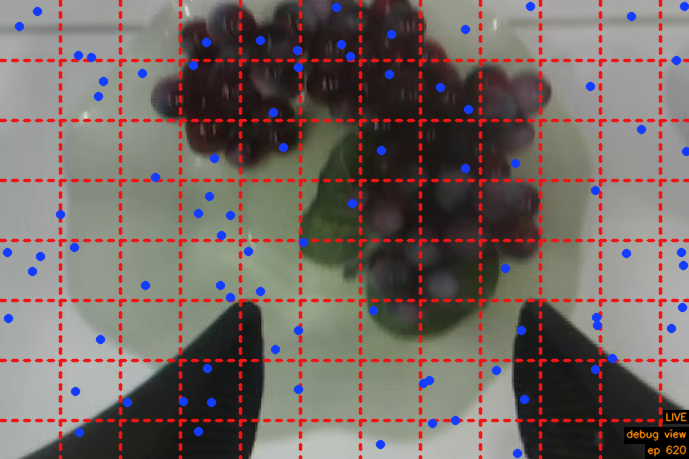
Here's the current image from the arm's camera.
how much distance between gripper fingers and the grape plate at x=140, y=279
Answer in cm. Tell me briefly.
19 cm in a straight line.
